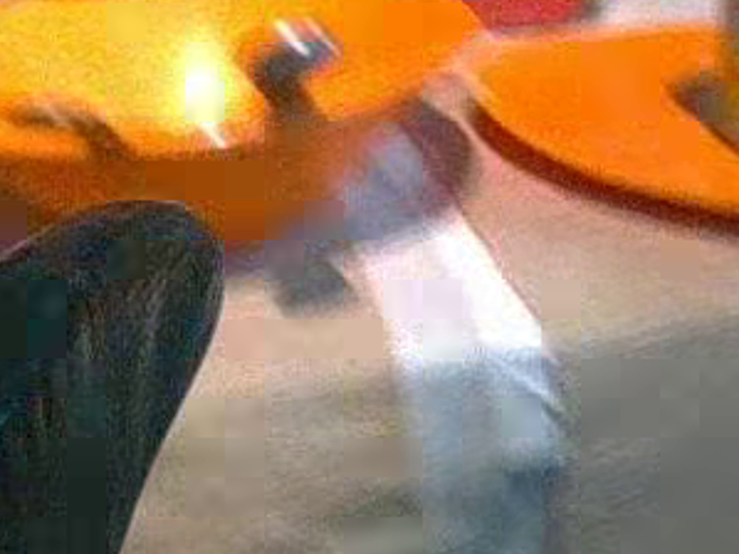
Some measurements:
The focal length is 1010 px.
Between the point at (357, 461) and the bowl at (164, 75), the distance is 18.5 cm.
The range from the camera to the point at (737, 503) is 28.7 cm.
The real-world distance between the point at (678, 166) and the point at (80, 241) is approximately 25.9 cm.
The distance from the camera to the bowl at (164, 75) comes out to 37.3 cm.
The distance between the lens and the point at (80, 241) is 8.6 cm.
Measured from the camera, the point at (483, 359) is 24.9 cm away.
